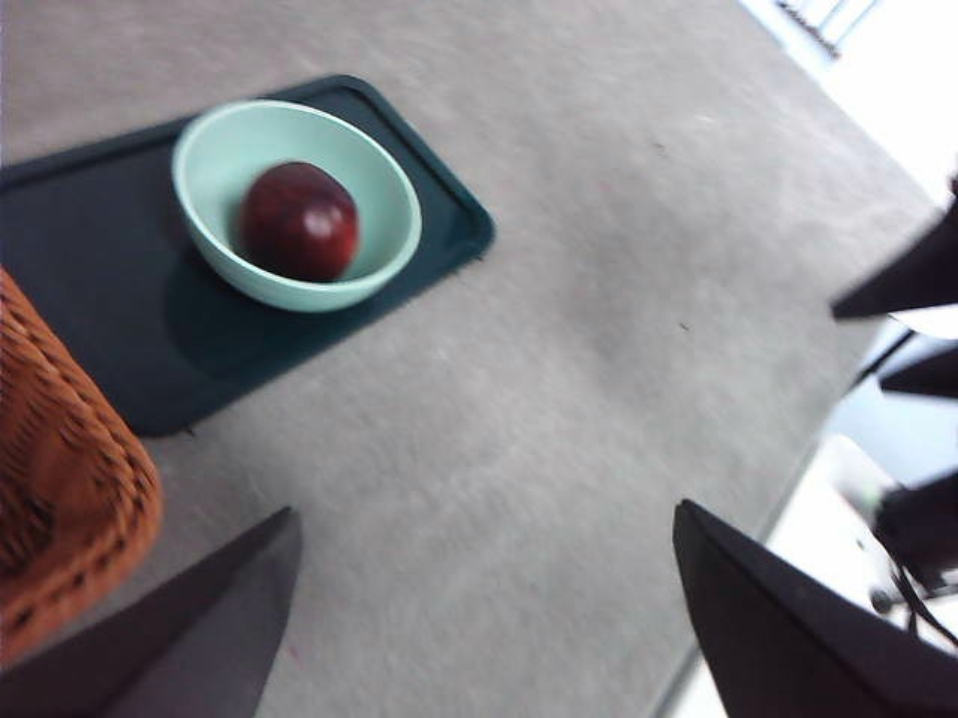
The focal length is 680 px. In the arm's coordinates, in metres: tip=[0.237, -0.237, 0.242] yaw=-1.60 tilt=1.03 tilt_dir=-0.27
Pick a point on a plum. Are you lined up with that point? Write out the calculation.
Plum: at (300, 220)
Spot straight below the gripper: (309, 711)
Gap right in the picture ≈ -0.047 m
Gap up in the picture ≈ 0.210 m
Picture right, in the arm's axes = (cos(yaw), sin(yaw)) = (cos(-1.60), sin(-1.60)) = (-0.029, -1.000)
Picture up, in the arm's axes = (-sin(yaw), cos(yaw)) = (1.000, -0.029)
Move = gap right × picture right + gap up × picture up = -0.047 × (-0.029, -1.000) + 0.210 × (1.000, -0.029) = (0.211, 0.041) m
New position = tip + move = (0.237, -0.237) + (0.211, 0.041) = (0.448, -0.196) m
Length of the move = √(0.211² + 0.041²) = 0.215 m
Lined up (within 0.02 m)? 0.215 ≥ 0.02, so no
